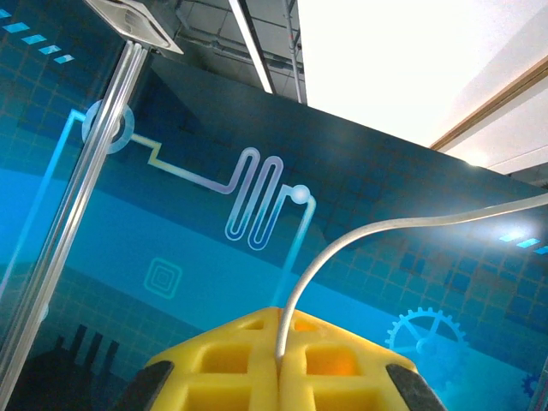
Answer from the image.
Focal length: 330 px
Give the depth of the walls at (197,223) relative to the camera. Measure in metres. The camera is 0.72 m from the walls at (197,223).
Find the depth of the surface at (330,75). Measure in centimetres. Its depth is about 280 cm.
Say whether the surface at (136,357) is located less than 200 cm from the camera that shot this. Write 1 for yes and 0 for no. 1
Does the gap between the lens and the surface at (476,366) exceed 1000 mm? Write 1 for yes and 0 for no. 0
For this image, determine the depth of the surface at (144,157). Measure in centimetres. The depth is 74 cm.
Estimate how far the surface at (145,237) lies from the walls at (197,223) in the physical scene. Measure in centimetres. About 12 cm.
